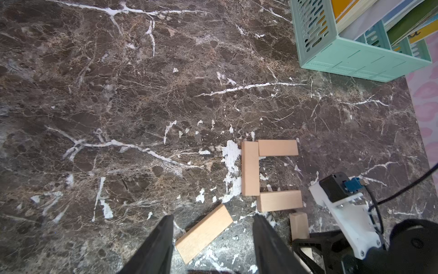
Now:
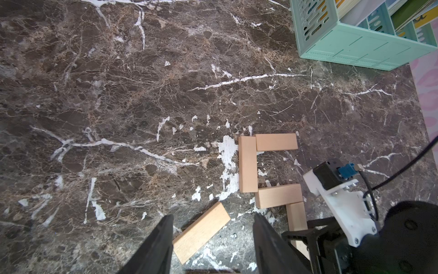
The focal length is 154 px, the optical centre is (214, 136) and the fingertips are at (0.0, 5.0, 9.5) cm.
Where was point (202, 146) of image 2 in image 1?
[207, 149]
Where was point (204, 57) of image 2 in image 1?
[210, 65]
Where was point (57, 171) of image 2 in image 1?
[68, 170]
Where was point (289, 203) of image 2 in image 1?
[290, 208]
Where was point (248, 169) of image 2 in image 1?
[250, 174]
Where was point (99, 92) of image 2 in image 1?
[110, 96]
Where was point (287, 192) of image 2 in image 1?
[287, 197]
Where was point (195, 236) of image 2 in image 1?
[199, 237]
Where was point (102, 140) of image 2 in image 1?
[112, 141]
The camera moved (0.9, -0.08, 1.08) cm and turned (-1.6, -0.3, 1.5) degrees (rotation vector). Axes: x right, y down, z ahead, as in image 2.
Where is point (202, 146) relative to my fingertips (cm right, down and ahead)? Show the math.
In image 1: (207, 149)
Lens distortion: small
Without the rotation = (207, 149) rotated by (1.6, 0.3, -1.5) degrees = (208, 145)
Shift in x = 208 - 202 = 6 px, too small to triangulate
Depth ≈ 25.9 cm
Right of the camera ≈ -1.9 cm
Down from the camera ≈ 1.5 cm
Offset = (right, down, depth) - fingertips = (-1.9, 1.5, 25.9) - (0.0, 5.0, 9.5) = (-1.9, -3.5, 16.4) cm
Between the fingers? no
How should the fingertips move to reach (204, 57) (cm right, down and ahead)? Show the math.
In image 1: (210, 65)
Lens distortion: small
Without the rotation = (210, 65) rotated by (1.6, 0.3, -1.5) degrees = (209, 60)
Shift in x = 209 - 204 = 5 px, too small to triangulate
Depth ≈ 28.6 cm
Right of the camera ≈ -1.7 cm
Down from the camera ≈ -13.8 cm
Offset = (right, down, depth) - fingertips = (-1.7, -13.8, 28.6) - (0.0, 5.0, 9.5) = (-1.7, -18.8, 19.1) cm
Between the fingers? no
